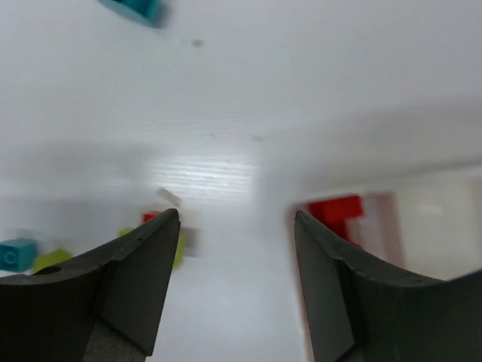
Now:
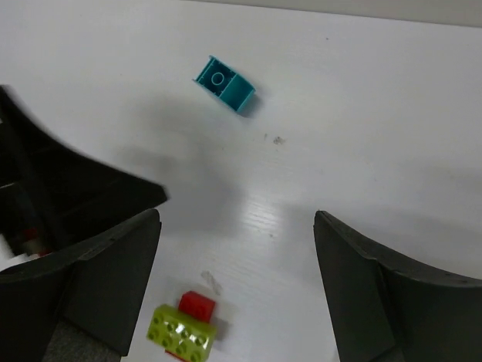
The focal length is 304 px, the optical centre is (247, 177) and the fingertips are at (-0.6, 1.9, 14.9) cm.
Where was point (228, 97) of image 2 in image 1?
[133, 4]
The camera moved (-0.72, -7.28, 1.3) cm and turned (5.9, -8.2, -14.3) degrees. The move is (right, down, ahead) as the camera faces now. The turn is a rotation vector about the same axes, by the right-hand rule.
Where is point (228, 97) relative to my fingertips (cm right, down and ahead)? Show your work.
In image 1: (133, 4)
Lens distortion: small
Without the rotation = (133, 4) rotated by (-5.9, 8.2, 14.3) degrees = (223, 32)
Parallax in y = 32 - 97 = -65 px
Pixels from centre = 32 - 177 = -145 px
Depth = (focal length · move down - pixels from centre · move ahead) / parallax = (304 · (-7.28) - (-145) · 1.3) / (-65) = (-2213.12 - (-188.5)) / (-65) = -2024.62 / (-65) = 31.1 cm
Right of the camera = (x - centre x) · depth / focal length = (228 - 247) · 31.1 / 304 = -1.9 cm
Down from the camera = (y - centre y) · depth / focal length = (97 - 177) · 31.1 / 304 = -8.2 cm
From the fingertips = (right, down, depth) - fingertips = (-1.9, -8.2, 31.1) - (-0.6, 1.9, 14.9) = (-1.3, -10.1, 16.2) cm
Is that point where the fingertips would close? no
